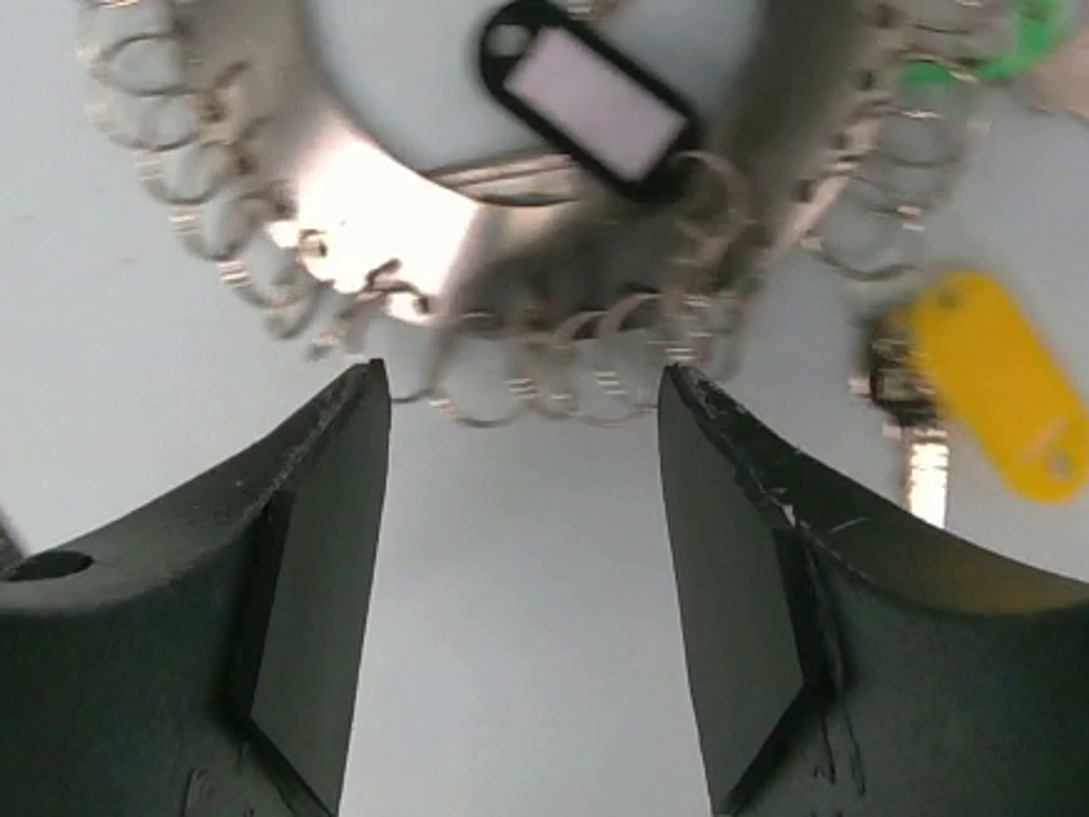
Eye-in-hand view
Is the yellow key skinnier than 0.9 cm?
Options: No | Yes
Answer: No
Keeping the camera still, which direction would the yellow key have to move to be centred left-to-right in the image? Answer left or right.
Options: right | left
Answer: left
